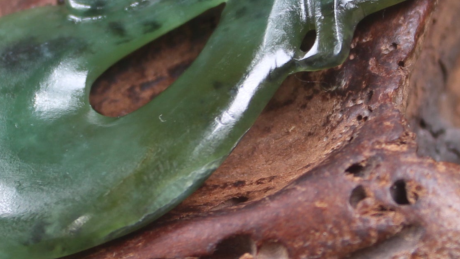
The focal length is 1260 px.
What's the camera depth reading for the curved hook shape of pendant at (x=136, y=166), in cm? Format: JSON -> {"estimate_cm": 10.0}
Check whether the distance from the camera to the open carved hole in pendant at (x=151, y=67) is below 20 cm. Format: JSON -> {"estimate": true}
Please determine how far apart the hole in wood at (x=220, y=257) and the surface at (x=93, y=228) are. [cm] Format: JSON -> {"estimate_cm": 1.0}
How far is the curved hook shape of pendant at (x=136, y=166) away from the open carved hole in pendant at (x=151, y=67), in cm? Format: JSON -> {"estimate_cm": 1.4}
